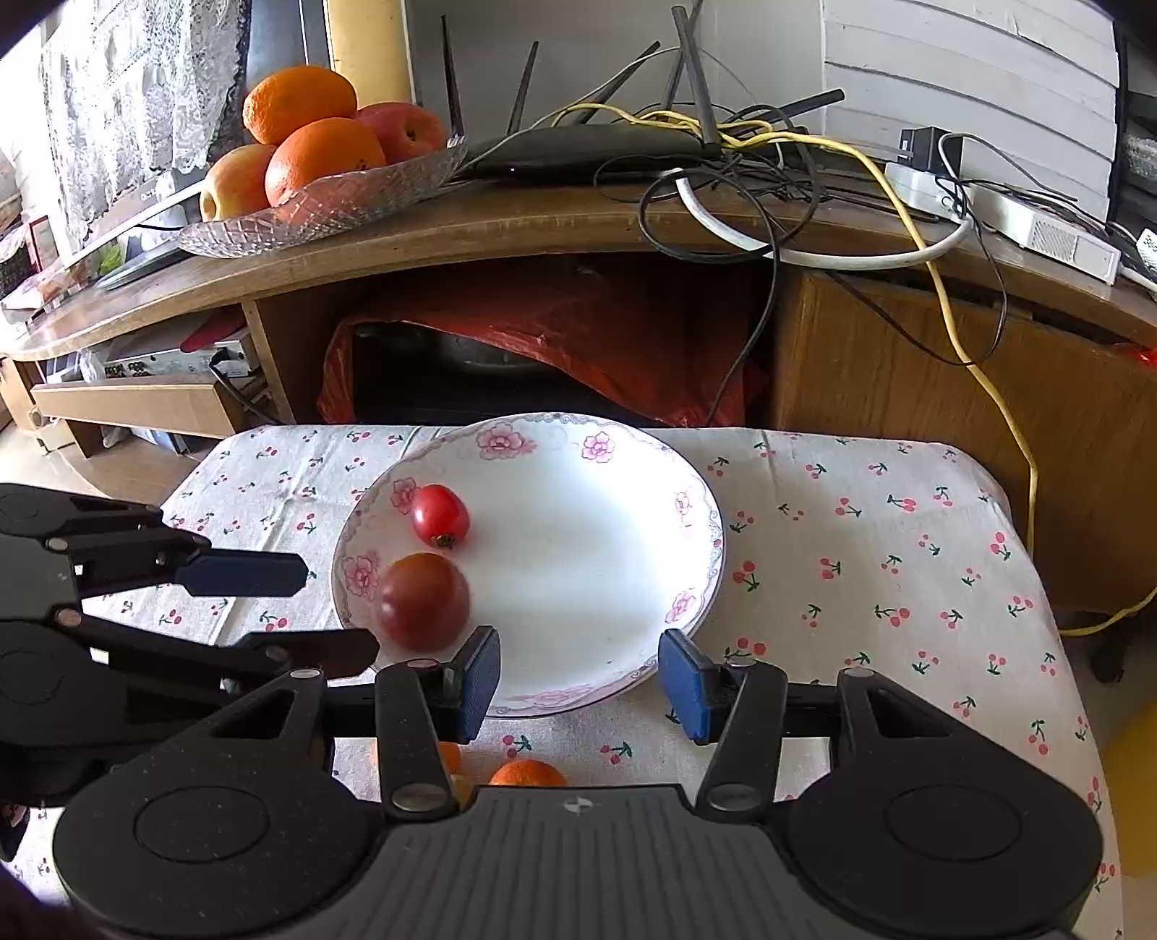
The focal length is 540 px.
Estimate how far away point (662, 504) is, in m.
0.268
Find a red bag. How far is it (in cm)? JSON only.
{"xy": [579, 326], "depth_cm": 37.1}
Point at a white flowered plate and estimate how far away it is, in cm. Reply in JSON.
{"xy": [615, 521], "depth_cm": 27.5}
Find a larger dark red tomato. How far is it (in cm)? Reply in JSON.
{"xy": [424, 601], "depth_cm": 20.5}
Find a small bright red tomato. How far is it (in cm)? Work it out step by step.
Location: (440, 515)
Opposite edges: (410, 512), (470, 520)
Apparent size = sqrt((470 - 410)^2 + (520 - 512)^2) = 61 px
Real size: about 3.0 cm
Depth = focal length * real size / apparent size = 540 * 3.0 / 61 = 26.6 cm
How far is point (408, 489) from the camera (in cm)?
28.1
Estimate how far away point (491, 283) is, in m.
0.405
